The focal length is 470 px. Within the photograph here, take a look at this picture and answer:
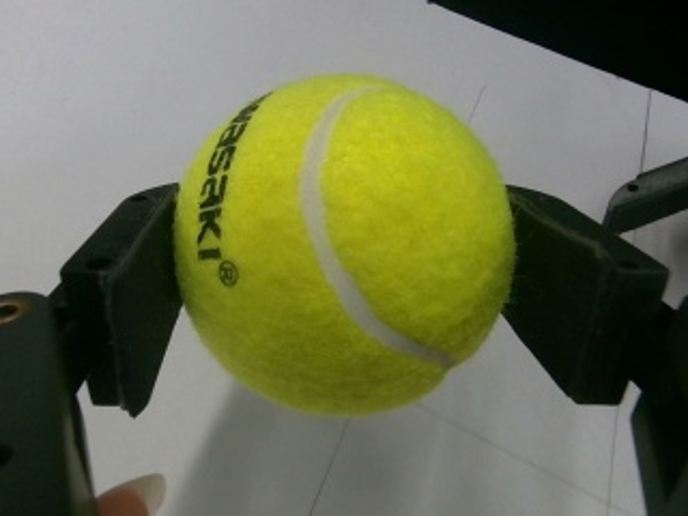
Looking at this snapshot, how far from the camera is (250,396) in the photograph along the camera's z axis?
15.7 centimetres

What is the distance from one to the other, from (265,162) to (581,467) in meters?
0.163

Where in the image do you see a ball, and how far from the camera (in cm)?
(342, 241), 7.4 cm

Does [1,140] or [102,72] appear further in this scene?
[102,72]

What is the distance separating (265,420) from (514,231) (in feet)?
0.332

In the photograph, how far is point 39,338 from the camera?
6.3 cm

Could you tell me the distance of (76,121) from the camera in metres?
0.201

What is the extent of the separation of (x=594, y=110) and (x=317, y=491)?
26.1 centimetres

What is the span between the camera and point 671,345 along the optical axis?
2.89 inches

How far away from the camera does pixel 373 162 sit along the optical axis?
0.076m

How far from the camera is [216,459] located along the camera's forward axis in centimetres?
14.4

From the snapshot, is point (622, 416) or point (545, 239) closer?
point (545, 239)

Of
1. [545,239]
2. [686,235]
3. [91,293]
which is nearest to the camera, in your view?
[91,293]

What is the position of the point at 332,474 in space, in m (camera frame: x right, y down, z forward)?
(-0.004, 0.070, 0.151)

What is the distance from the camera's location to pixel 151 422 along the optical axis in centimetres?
14.5

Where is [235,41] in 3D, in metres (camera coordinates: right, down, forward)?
(-0.060, -0.119, 0.250)

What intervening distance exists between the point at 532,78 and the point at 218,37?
7.30 inches

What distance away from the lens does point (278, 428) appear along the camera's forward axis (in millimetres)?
154
